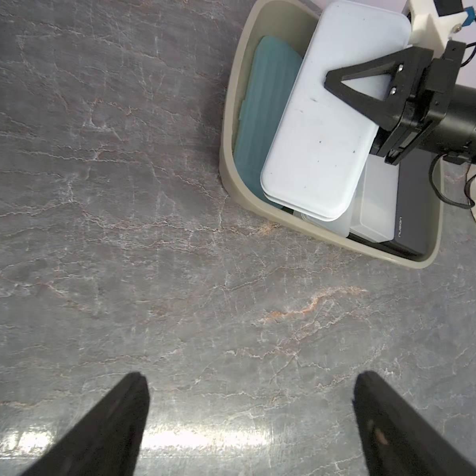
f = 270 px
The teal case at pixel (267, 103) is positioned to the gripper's right.
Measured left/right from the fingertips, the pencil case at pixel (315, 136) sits 7 cm right.
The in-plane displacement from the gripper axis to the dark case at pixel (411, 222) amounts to 23 cm right and 7 cm down.
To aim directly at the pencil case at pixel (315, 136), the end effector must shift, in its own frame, up.
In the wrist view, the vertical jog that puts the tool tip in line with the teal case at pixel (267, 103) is 7 cm up.
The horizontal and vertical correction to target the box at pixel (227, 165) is 2 cm left and 3 cm up.
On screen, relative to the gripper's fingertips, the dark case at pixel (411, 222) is higher.
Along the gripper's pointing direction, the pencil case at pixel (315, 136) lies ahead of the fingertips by 20 cm.
